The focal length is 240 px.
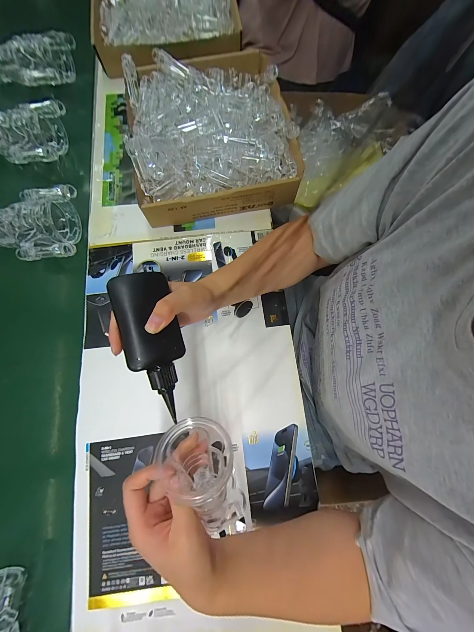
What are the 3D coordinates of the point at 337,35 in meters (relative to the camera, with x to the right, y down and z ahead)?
(0.261, -0.728, 0.613)

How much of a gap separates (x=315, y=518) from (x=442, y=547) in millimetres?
141

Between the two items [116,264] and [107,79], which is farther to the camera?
[107,79]

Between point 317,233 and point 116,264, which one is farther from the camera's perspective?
point 116,264

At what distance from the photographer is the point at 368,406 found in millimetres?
254

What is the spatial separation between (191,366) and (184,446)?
12.9cm

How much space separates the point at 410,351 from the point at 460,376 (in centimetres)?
4.4

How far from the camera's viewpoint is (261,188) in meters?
0.39

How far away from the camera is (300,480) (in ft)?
1.09

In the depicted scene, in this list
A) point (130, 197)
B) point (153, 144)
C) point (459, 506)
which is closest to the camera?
point (459, 506)

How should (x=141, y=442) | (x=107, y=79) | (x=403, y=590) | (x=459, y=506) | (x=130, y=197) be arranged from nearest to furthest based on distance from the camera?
(x=459, y=506) < (x=403, y=590) < (x=141, y=442) < (x=130, y=197) < (x=107, y=79)

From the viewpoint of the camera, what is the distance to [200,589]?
0.21 metres

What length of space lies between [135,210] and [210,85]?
0.28 metres

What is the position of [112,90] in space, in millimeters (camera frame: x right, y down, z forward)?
(-281, -506, 530)

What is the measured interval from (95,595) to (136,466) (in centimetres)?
15.2

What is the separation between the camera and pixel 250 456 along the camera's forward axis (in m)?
0.34

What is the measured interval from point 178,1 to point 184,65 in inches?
10.46

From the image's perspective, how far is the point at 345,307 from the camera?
29.4cm

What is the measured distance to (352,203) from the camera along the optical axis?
294 millimetres

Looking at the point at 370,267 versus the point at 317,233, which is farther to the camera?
the point at 317,233

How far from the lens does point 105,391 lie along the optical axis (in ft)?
1.19

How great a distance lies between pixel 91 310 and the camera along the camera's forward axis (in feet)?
1.31

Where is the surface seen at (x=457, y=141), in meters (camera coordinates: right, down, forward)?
(0.175, -0.138, 0.187)
